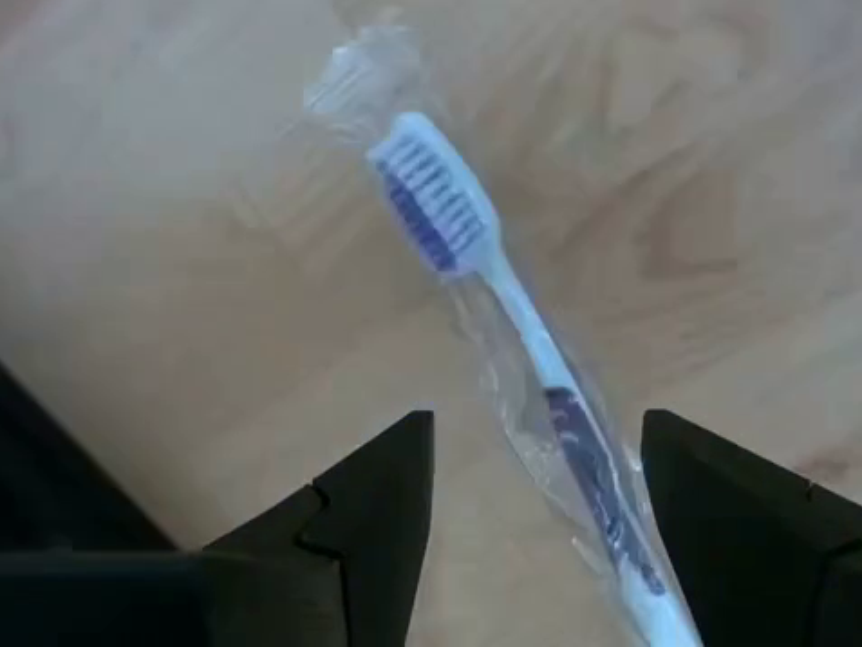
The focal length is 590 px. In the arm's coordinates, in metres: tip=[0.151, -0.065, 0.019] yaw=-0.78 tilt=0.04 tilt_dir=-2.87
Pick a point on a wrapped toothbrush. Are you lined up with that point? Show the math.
Wrapped toothbrush: at (505, 331)
Where the gripper would land: (528, 360)
Offset right in the image ~ -0.006 m
Offset up in the image ~ 0.006 m
Image right, in the arm's axes = (cos(yaw), sin(yaw)) = (cos(-0.78), sin(-0.78)) = (0.711, -0.703)
Image up, in the arm's axes = (-sin(yaw), cos(yaw)) = (0.703, 0.711)
Move = offset right * image right + offset up * image up = -0.006 * (0.711, -0.703) + 0.006 * (0.703, 0.711) = (0.000, 0.008) m
Goal = tip + move = (0.151, -0.065) + (0.000, 0.008) = (0.151, -0.057) m
Distance to move = sqrt(0.000**2 + 0.008**2) = 0.008 m
Lined up (within 0.02 m)? 0.008 < 0.02, so yes
